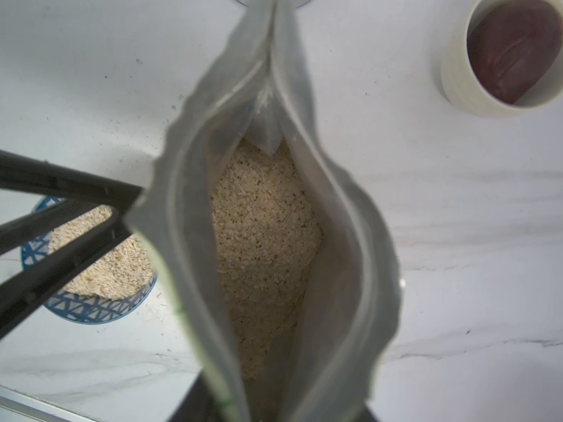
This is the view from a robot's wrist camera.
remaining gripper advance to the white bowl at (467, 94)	19.6 centimeters
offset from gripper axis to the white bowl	18.9 centimeters to the right, 8.0 centimeters up
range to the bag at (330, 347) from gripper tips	2.9 centimeters
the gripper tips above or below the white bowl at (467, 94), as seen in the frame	below
